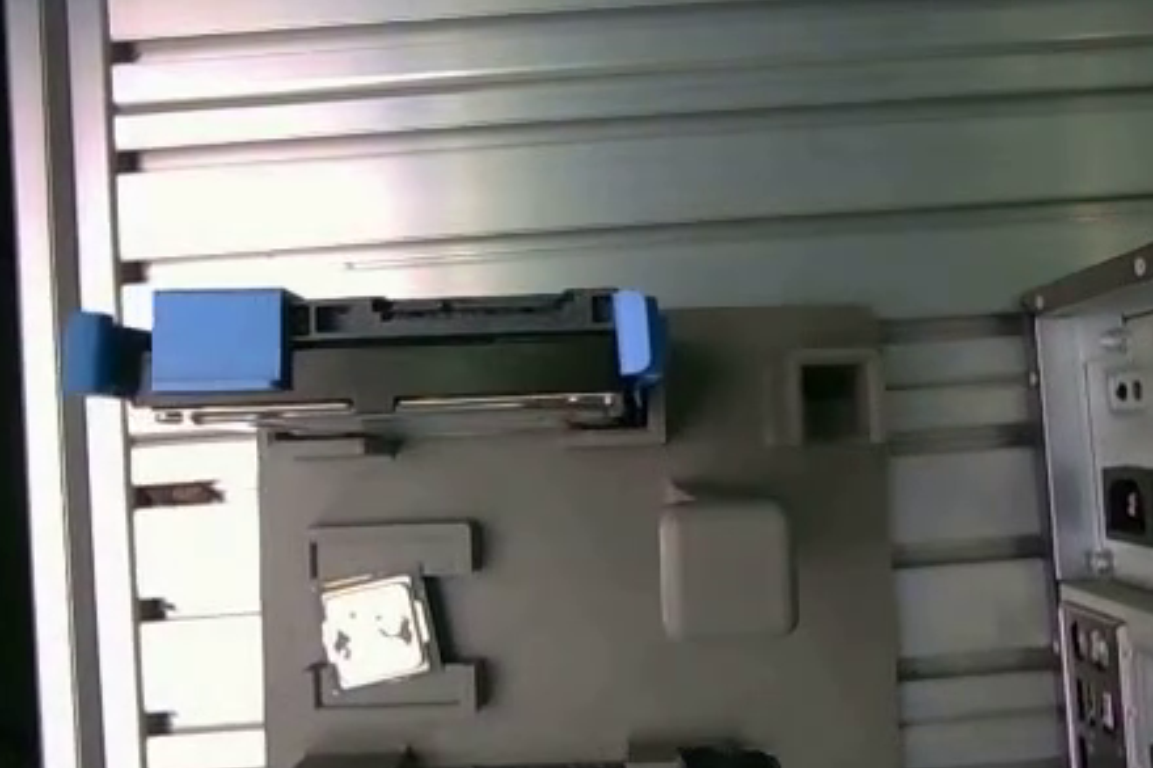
Moving your eyes upward from the bottom of the picture, which do you hit first: the disk or the square processor chip near <370, 635>?
1: the disk
2: the square processor chip
Answer:
2
If the disk gets towed away from the middle of the image, which side goes first, left or right?
1: right
2: left
Answer:
2
Does reaching the square processor chip near <370, 635> with the camera take a longer move than reaching the disk?
1: no
2: yes
Answer:
2
If the picture were mirrored top-to-bottom, would the disk then sit nearer the top edge than the square processor chip near <370, 635>?
1: yes
2: no
Answer:
2
A puck slides from the disk horizontally toward the left border of the image. Will it go over the image's central vertical line?
1: yes
2: no
Answer:
2
